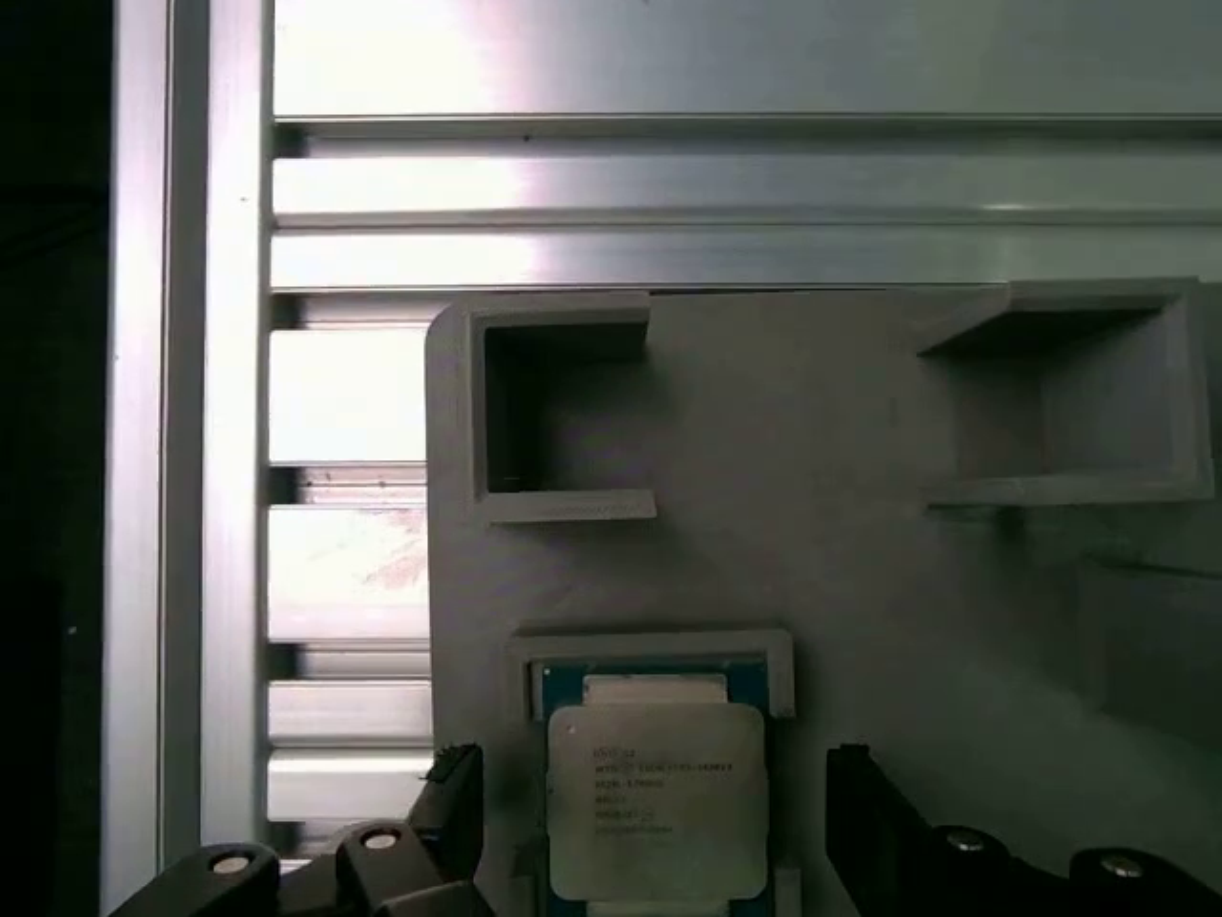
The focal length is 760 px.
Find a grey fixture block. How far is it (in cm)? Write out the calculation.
Position in the image: (1075, 381)
Endpoints: (953, 398), (1205, 387)
Apparent size = √((1205 − 953)² + (398 − 387)²) = 252 px
Actual size ≈ 4.6 cm
Distance from the camera = focal length × actual size / apparent size = 760 × 4.6 / 252 = 13.9 cm
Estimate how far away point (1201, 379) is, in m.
0.126
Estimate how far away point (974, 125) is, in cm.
17.4
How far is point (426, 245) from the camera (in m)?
0.174
